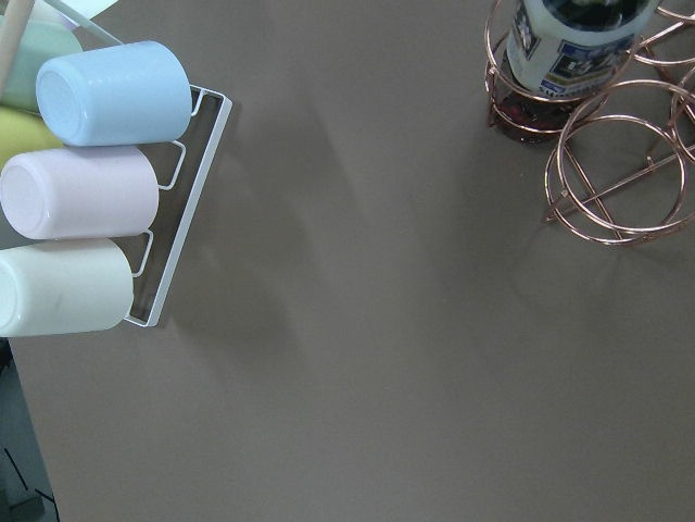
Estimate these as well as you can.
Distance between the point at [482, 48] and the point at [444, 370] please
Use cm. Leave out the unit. 26.8
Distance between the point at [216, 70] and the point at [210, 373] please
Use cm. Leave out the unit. 28.9
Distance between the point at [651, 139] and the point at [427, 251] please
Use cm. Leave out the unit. 18.8
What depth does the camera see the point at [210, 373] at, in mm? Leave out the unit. 465
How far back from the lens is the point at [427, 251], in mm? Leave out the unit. 421
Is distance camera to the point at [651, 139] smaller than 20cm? no
